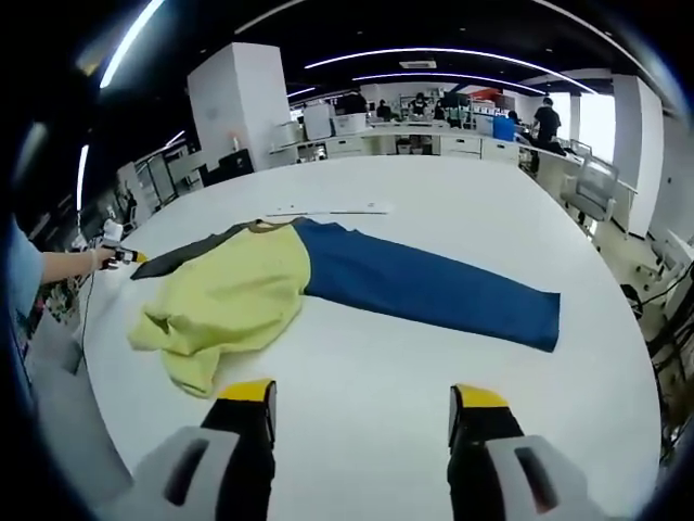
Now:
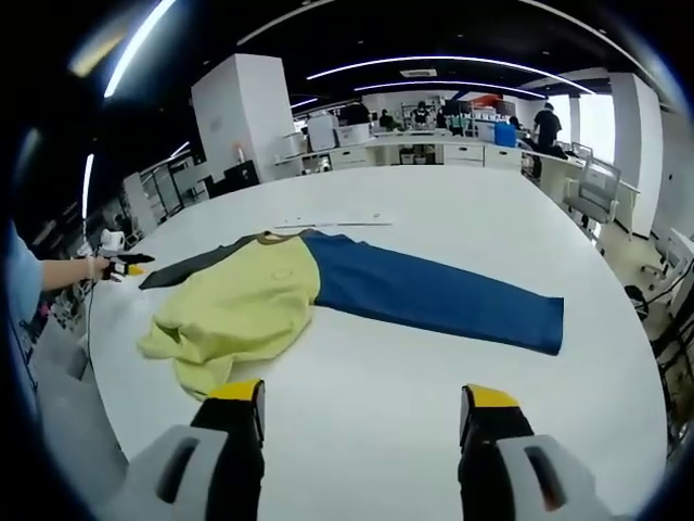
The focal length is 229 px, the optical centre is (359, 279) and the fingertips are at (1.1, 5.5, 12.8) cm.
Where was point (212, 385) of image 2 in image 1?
[199, 377]
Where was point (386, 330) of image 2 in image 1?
[379, 322]
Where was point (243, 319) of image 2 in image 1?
[232, 309]
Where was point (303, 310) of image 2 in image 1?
[292, 300]
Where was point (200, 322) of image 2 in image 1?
[188, 313]
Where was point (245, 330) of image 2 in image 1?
[233, 321]
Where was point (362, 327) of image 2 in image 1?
[355, 318]
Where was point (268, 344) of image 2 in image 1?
[256, 335]
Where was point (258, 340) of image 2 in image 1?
[246, 330]
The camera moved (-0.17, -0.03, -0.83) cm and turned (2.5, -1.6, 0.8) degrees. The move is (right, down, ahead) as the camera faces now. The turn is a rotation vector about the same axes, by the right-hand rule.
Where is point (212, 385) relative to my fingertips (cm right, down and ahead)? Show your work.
Same point in image 1: (199, 377)
Lens distortion: too large to triangulate
Depth ≈ 19.0 cm
Right of the camera ≈ -15.9 cm
Down from the camera ≈ 11.5 cm
Offset = (right, down, depth) − fingertips = (-15.9, 11.5, 19.0) − (1.1, 5.5, 12.8) = (-17.0, 6.0, 6.2) cm
Would the fingertips close on that exact spot? no
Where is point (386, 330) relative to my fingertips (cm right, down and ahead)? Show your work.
Same point in image 1: (379, 322)
Lens distortion: small
With the camera's turn undone = (379, 322) rotated by (-2.5, 1.6, -0.8) degrees = (386, 332)
Parallax in y = 332 − 330 = 2 px, too small to triangulate
Depth ≈ 23.5 cm
Right of the camera ≈ 2.8 cm
Down from the camera ≈ 5.4 cm
Offset = (right, down, depth) − fingertips = (2.8, 5.4, 23.5) − (1.1, 5.5, 12.8) = (1.7, -0.1, 10.7) cm
Would the fingertips close on that exact spot? no
